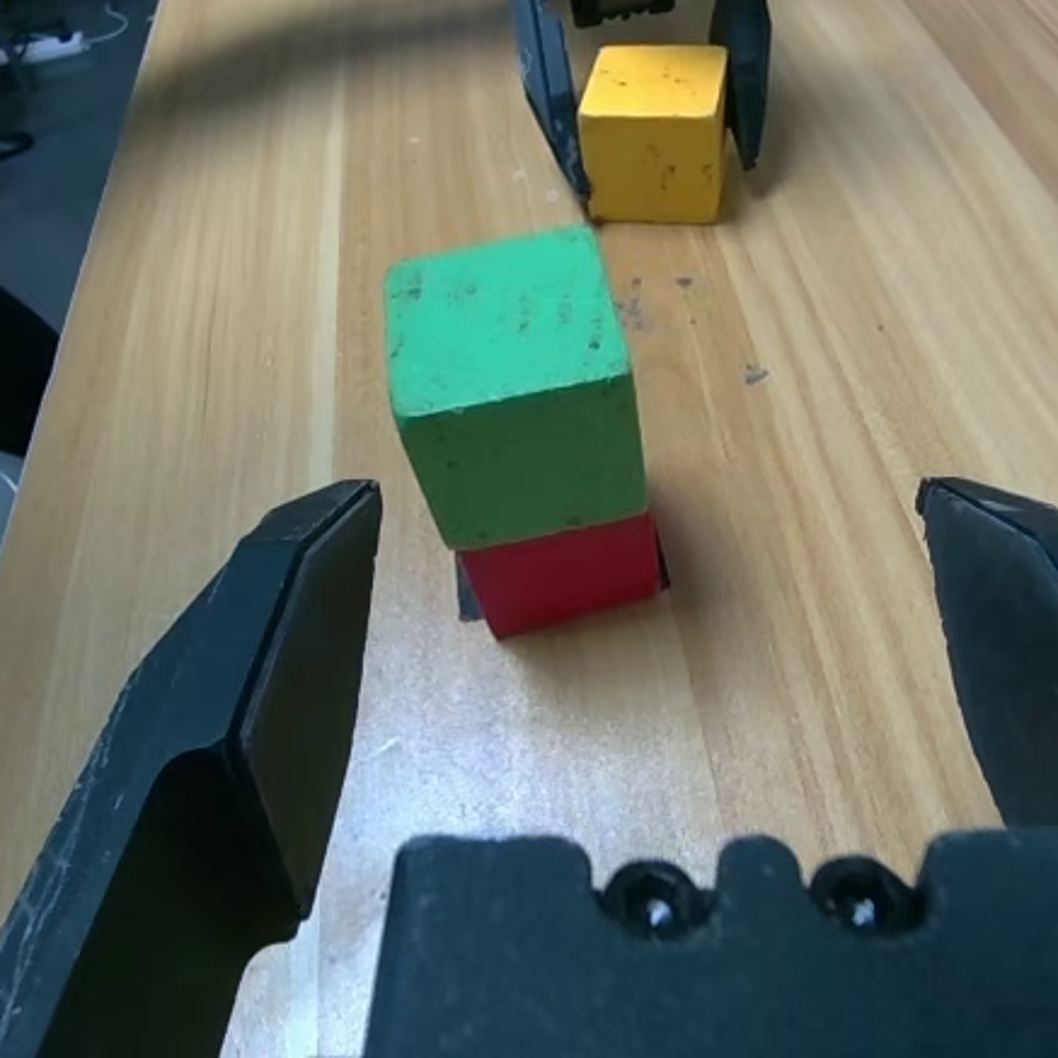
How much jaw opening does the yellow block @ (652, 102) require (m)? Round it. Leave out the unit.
0.04
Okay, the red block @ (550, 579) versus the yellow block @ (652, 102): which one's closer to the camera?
red block
